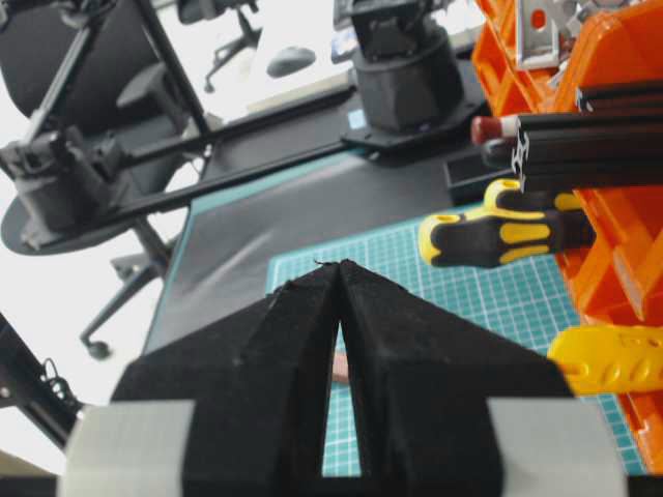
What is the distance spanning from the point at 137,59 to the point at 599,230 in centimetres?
161.4

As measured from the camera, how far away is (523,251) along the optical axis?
13.19 inches

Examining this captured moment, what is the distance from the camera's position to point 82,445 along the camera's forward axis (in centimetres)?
6.4

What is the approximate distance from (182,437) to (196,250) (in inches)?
26.93

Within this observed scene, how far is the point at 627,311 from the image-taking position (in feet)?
0.994

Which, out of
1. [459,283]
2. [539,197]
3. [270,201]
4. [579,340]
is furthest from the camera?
[270,201]

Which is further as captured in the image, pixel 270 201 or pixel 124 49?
pixel 124 49

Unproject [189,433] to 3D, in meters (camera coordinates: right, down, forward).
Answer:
(-0.013, 0.017, 0.066)

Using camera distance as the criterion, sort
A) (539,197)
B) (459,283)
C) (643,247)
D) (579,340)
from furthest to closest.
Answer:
(459,283), (539,197), (579,340), (643,247)

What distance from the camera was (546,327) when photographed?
19.45 inches

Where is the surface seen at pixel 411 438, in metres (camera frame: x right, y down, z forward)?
(0.008, 0.017, 0.065)

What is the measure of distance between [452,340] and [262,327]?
0.027m

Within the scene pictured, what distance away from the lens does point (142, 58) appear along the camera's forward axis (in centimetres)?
166.0

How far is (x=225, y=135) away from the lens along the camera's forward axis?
3.145 ft

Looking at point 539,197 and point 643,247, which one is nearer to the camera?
point 643,247

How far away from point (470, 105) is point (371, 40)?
0.131m

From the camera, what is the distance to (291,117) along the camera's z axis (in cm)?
93.9

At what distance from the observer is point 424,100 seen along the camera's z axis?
72.8cm

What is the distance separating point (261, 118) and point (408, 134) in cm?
27.8

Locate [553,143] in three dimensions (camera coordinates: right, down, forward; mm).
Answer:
(70, -36, 210)

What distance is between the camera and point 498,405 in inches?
2.71

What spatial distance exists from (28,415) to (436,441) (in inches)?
19.53
